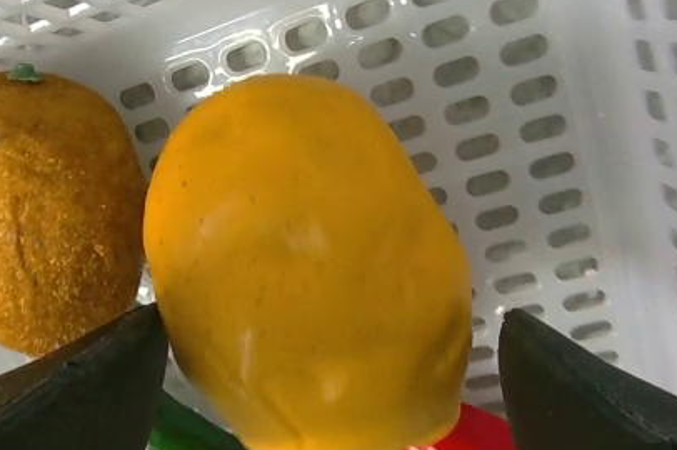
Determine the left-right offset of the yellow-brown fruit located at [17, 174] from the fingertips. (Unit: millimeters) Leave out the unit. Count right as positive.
-65
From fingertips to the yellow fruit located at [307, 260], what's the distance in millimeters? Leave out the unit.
39
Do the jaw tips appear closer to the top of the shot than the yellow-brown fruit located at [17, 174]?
no
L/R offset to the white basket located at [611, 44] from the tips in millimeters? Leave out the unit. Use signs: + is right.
+61
